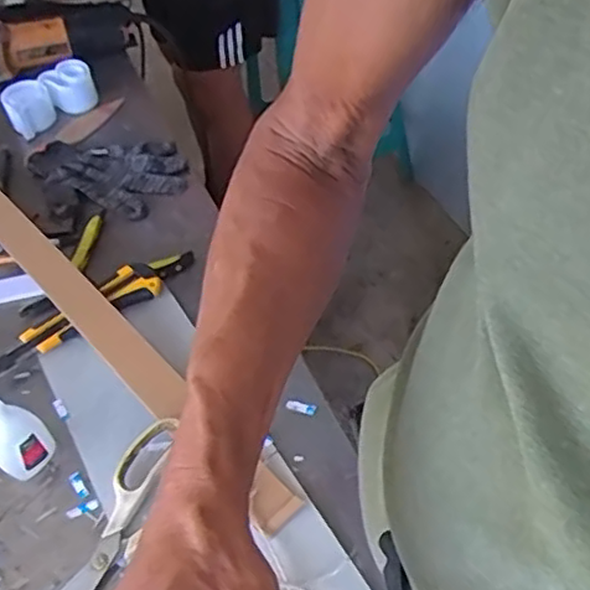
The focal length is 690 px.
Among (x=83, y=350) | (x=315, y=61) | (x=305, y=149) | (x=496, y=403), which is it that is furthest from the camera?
(x=83, y=350)

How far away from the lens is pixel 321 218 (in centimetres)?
39.8

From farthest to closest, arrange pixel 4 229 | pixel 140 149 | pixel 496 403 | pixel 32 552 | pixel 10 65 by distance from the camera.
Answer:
pixel 10 65 > pixel 140 149 > pixel 4 229 > pixel 32 552 > pixel 496 403

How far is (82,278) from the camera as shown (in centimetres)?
71.1

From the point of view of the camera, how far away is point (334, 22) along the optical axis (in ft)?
1.082

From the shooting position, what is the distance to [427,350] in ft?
1.168

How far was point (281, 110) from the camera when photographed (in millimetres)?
401

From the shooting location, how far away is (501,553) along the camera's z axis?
0.879ft

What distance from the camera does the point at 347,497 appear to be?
0.521 metres

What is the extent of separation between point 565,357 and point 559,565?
0.078m

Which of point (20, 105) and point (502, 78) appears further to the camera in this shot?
point (20, 105)

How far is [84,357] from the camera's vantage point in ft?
2.099

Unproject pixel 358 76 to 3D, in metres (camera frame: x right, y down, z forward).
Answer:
(0.031, -0.106, 0.340)

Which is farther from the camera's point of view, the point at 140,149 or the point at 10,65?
the point at 10,65

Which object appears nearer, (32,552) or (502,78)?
(502,78)

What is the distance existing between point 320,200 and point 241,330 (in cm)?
10.2

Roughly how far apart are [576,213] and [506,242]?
3.7cm

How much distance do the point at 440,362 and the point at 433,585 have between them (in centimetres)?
10.4

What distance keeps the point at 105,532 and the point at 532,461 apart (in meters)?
0.362

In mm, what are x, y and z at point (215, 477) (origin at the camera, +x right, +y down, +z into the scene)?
(-33, 77, 288)

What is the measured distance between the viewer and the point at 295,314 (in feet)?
1.221

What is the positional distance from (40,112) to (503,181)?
0.803 m

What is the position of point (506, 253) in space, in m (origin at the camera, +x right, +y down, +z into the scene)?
(0.085, -0.017, 0.276)
